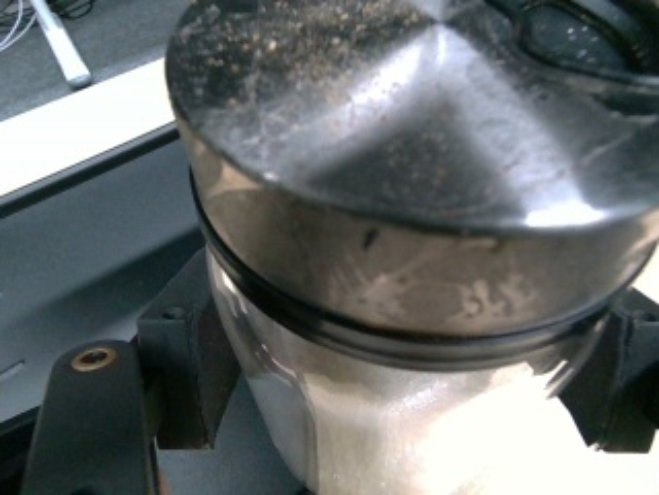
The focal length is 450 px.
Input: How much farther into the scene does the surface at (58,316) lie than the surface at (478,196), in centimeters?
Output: Estimated 16.5 centimeters.
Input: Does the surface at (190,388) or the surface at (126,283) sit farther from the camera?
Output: That would be the surface at (126,283).
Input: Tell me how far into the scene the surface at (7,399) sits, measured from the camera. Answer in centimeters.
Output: 18.7 centimeters or so.
